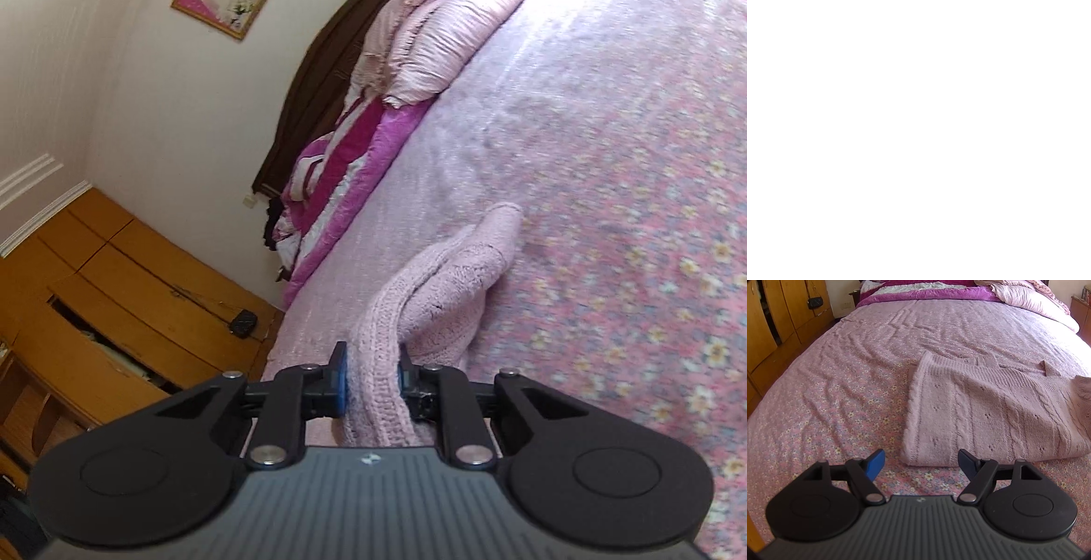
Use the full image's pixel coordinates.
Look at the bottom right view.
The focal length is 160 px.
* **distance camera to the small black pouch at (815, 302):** 138.0 centimetres
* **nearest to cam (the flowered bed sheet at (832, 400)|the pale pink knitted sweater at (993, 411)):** the pale pink knitted sweater
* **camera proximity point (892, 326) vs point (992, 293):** point (892, 326)
